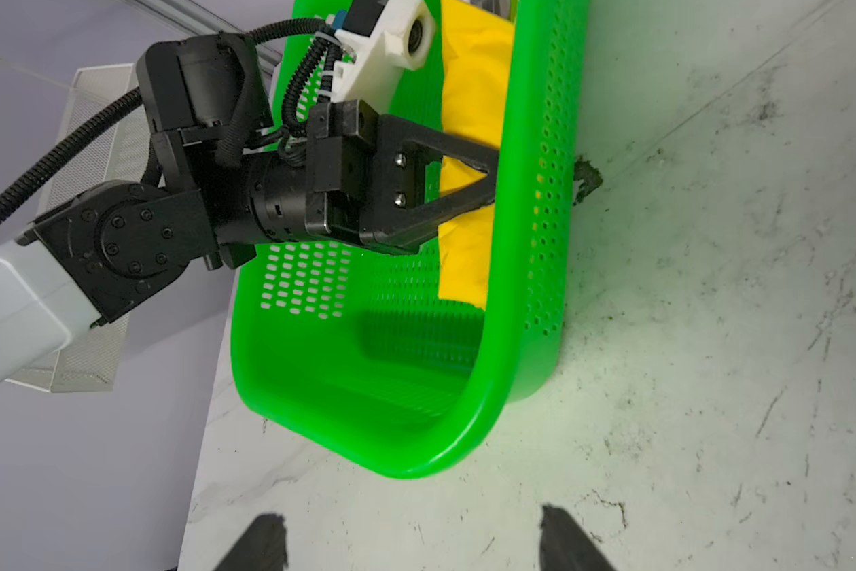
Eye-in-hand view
[request] In your own frame, how far and which ways do you need to move to touch the rolled paper napkin near 472,75 (centimetres)? Round it. Answer in JSON. Use signs: + is right and up and forward.
[reply] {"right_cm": 4, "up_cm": 6, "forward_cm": 21}
[request] I need the approach-axis distance from the fingertips to the green basket near 465,442. (Unit: centimetres) Round it. Answer in JSON.
[reply] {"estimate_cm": 8}
[request] Quick one: is the green basket near 465,442 leftward of the tool tip? Answer in JSON.
[reply] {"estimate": false}
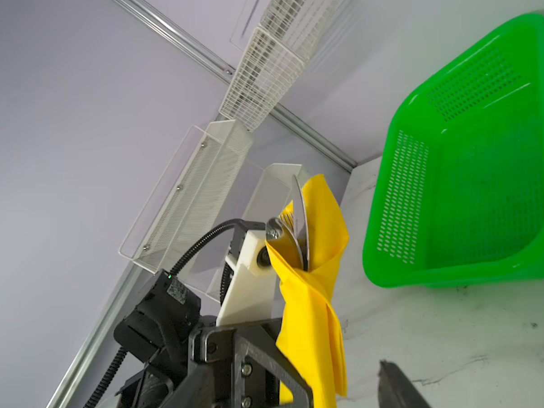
[request] I need the approach-axis distance from the fingertips to the utensils. (Unit: centimetres) Round it. Answer in JSON.
[reply] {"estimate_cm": 12}
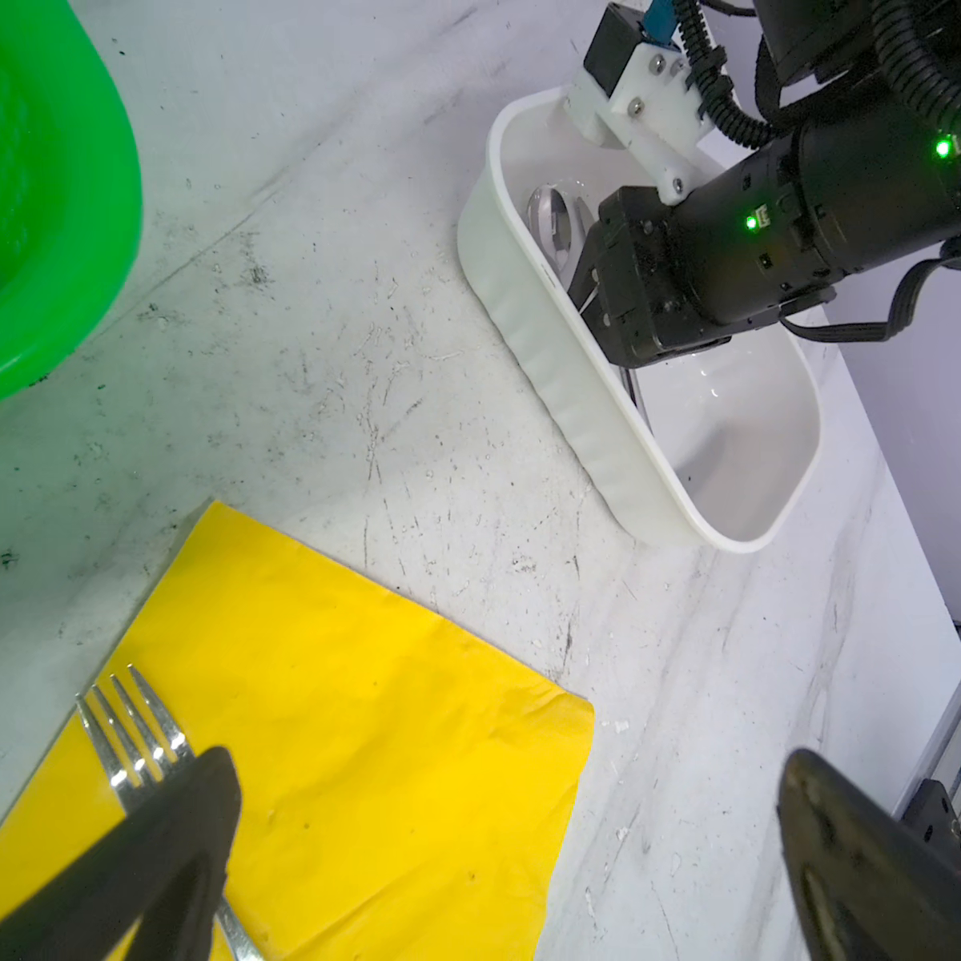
[request] I need the approach-axis distance from the fingertips to the yellow paper napkin near 359,715. (Unit: centimetres) Round it. Answer in JSON.
[reply] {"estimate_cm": 10}
